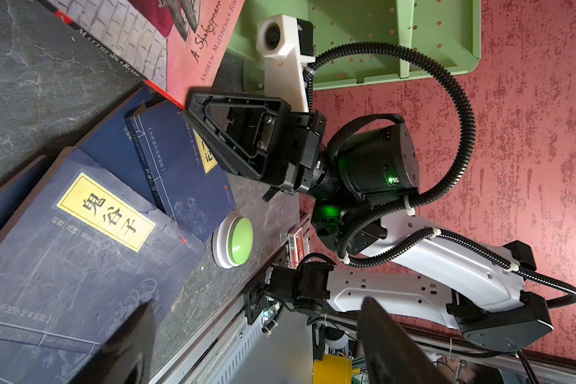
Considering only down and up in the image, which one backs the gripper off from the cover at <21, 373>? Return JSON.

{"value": "up"}

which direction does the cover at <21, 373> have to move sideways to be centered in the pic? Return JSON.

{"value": "right"}

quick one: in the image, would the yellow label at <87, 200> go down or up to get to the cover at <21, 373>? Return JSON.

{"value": "down"}

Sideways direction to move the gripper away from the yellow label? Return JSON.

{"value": "right"}

